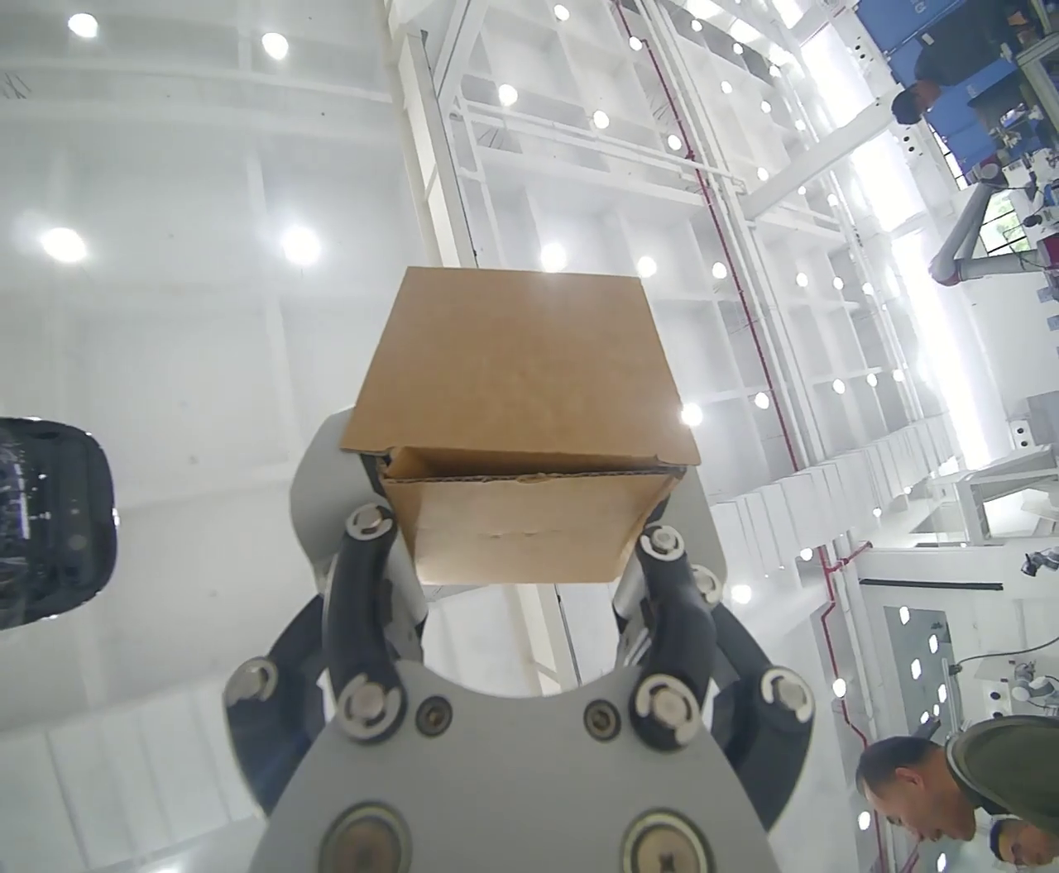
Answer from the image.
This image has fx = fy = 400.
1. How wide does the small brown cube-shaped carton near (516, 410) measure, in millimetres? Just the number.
81
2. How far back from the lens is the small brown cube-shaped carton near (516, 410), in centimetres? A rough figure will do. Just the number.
10
